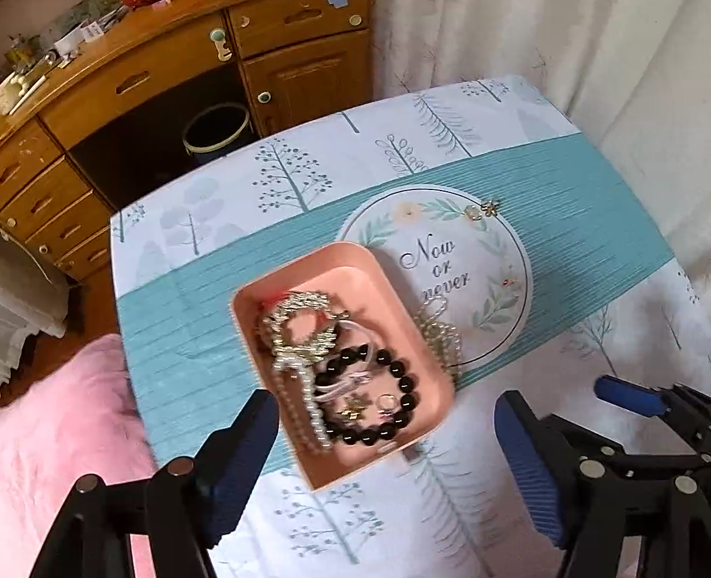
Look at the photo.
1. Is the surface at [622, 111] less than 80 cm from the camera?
yes
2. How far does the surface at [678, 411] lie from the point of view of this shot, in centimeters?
Maybe 14.0 cm.
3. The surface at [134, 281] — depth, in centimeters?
About 34.8 cm from the camera.
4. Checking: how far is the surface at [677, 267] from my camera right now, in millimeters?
Somewhere near 329 mm.
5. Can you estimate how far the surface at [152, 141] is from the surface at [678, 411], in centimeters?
My estimate is 141.2 cm.
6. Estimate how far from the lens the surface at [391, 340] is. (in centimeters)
Close to 31.2 cm.
